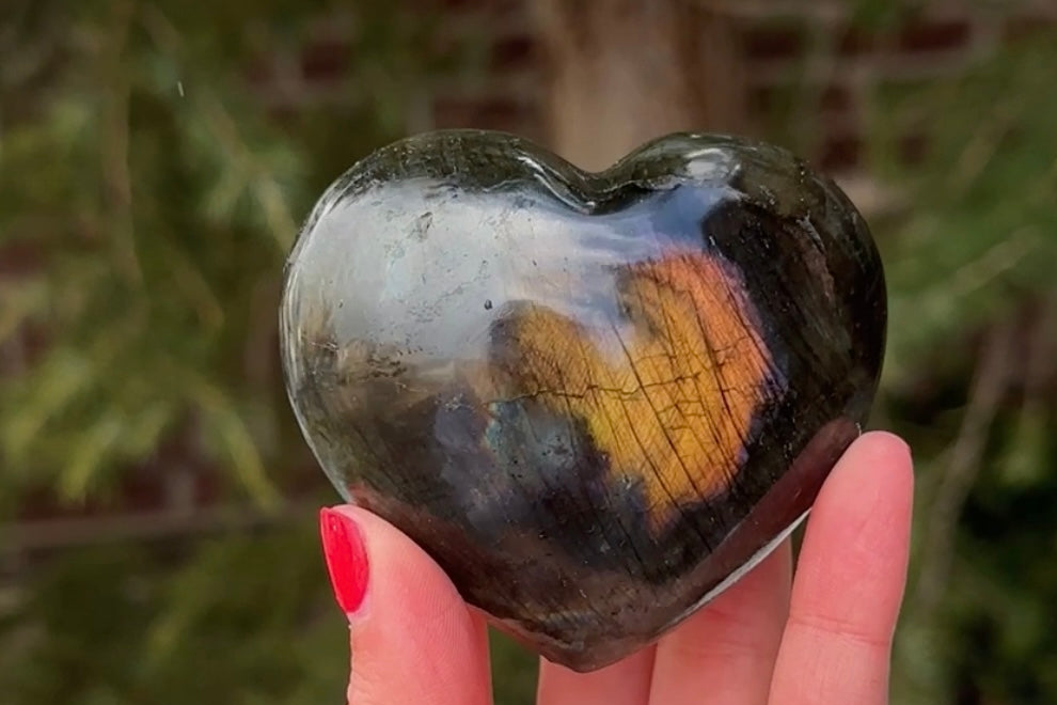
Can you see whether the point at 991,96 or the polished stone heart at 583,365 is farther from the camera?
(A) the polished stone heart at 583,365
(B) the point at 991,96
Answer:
B
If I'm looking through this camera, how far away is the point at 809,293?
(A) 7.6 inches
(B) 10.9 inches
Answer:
B
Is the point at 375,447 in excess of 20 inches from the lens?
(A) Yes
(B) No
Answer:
B
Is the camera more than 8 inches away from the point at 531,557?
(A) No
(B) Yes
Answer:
B
